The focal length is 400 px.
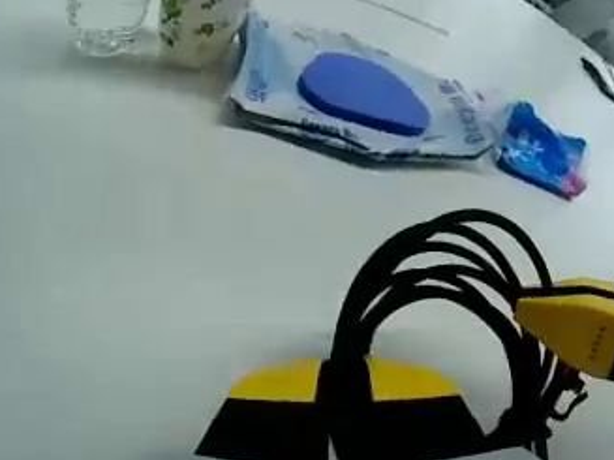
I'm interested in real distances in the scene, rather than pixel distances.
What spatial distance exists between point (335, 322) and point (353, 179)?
3.79 inches

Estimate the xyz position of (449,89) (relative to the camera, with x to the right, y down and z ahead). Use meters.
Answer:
(0.130, -0.127, 0.330)

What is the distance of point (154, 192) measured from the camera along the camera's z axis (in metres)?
0.192

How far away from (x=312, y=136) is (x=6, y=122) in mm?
191

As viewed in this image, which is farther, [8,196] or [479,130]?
[479,130]

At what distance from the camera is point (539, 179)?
1.081 feet

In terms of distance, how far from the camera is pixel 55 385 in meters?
0.129

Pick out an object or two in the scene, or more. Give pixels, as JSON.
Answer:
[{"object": "black coiled cable", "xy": [442, 308]}]

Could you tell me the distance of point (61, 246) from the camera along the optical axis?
15.9 centimetres

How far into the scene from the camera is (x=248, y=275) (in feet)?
0.621

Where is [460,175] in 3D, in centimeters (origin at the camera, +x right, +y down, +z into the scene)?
(12.1, -4.1, 29.4)

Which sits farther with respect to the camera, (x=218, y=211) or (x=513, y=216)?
(x=513, y=216)

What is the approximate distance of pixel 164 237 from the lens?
0.183 meters

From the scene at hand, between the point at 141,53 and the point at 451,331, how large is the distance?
269mm

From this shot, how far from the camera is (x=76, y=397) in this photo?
0.430 feet

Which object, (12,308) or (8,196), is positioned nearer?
(12,308)

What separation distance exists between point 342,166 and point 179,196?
106 millimetres

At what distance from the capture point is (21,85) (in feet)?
0.623
